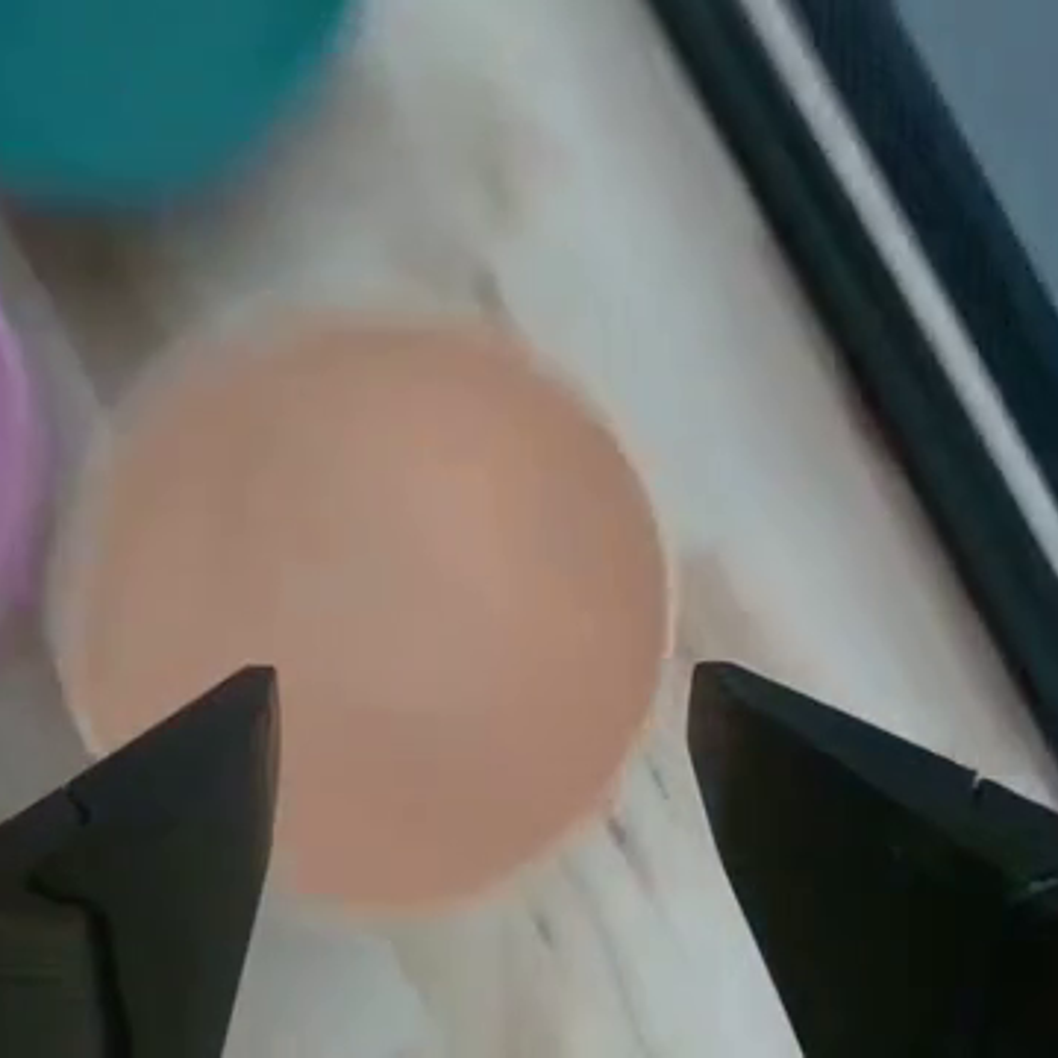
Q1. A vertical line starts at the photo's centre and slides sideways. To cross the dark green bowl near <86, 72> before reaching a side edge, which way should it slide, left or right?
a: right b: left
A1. b

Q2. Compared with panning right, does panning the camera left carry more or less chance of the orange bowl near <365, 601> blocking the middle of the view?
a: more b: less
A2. a

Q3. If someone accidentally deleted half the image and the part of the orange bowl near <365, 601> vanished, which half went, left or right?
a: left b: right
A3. a

